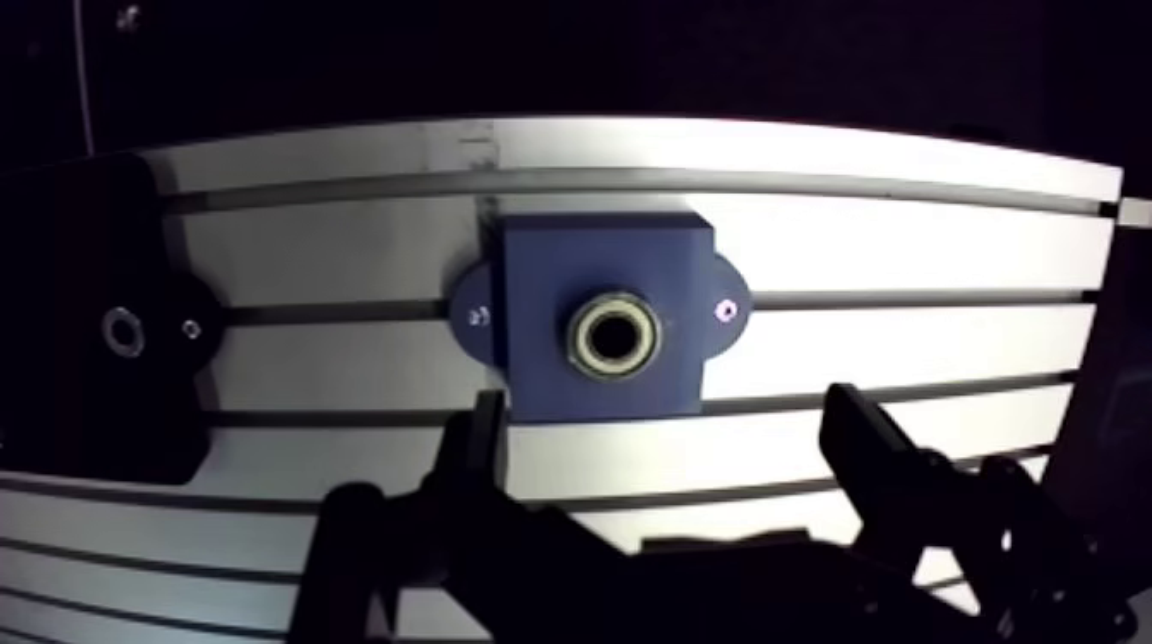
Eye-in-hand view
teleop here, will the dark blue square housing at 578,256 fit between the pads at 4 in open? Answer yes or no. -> yes
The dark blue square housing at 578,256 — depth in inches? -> 8.9 in
